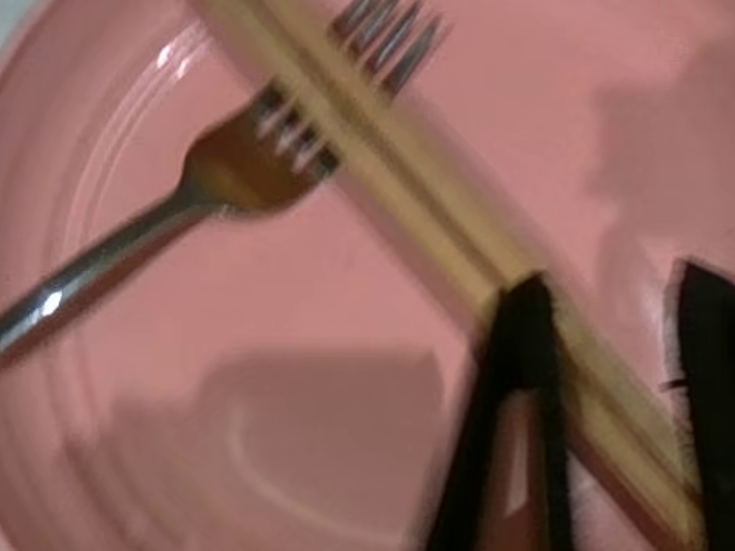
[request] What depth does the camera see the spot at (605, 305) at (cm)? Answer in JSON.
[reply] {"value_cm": 22.6}
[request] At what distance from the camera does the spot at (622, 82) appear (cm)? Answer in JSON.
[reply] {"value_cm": 24.1}
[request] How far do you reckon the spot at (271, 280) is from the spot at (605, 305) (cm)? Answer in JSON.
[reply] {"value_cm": 7.9}
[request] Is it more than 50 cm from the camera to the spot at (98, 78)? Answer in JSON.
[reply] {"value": false}
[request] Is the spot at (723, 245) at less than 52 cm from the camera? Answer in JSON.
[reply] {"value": true}
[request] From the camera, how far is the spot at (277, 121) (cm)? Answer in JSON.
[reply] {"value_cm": 24.2}
